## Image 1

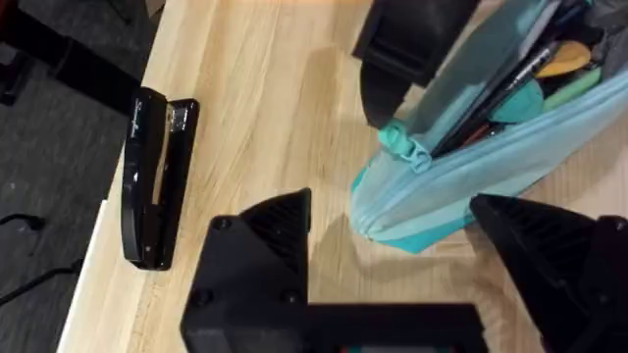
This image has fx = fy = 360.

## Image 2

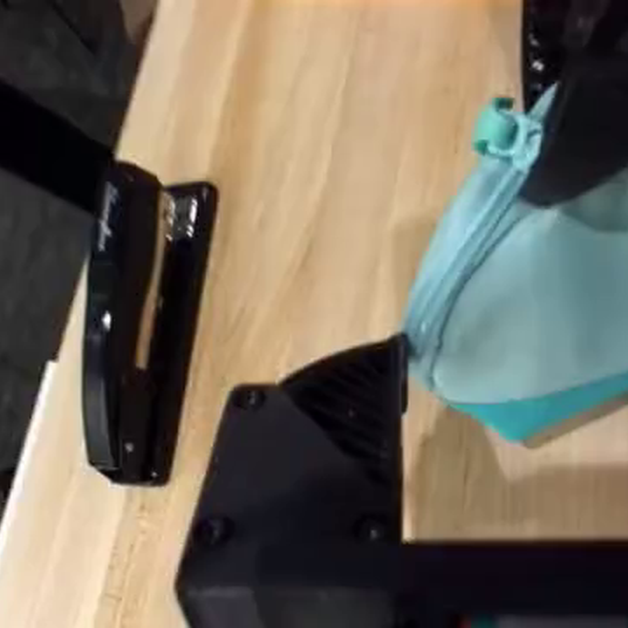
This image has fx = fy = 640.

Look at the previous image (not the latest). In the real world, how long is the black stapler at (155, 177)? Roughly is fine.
Based on the photo, the length of the black stapler at (155, 177) is estimated at 7 inches.
